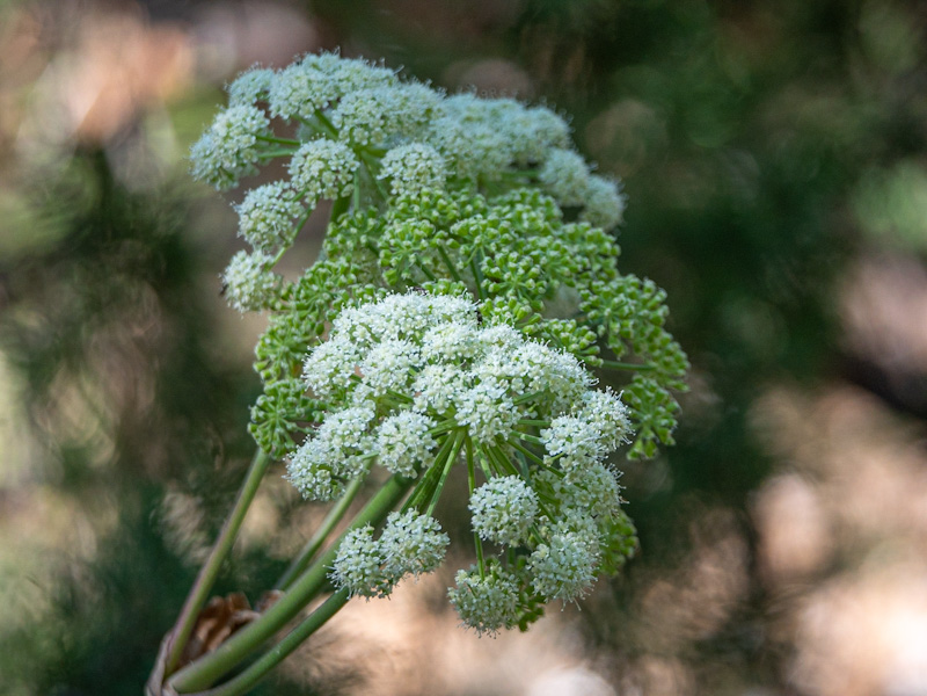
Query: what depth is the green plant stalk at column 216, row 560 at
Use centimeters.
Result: 21
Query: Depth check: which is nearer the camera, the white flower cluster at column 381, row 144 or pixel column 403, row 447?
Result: pixel column 403, row 447
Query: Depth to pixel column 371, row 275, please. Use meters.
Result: 0.20
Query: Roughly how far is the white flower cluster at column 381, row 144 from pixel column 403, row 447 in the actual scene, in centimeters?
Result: 6
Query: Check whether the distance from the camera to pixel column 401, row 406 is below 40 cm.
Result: Yep.
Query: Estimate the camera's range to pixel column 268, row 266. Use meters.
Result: 0.20
